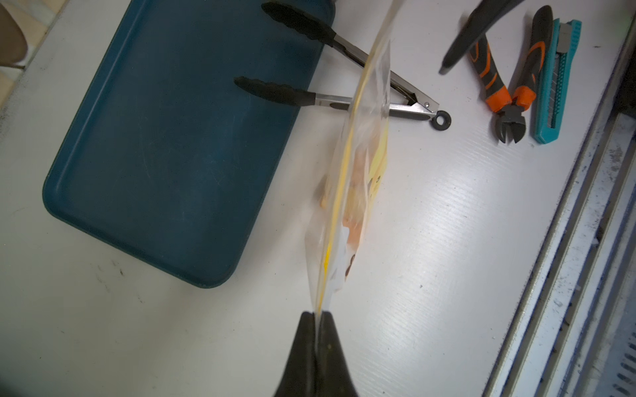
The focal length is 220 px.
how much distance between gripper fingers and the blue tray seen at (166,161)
approximately 11.0 inches
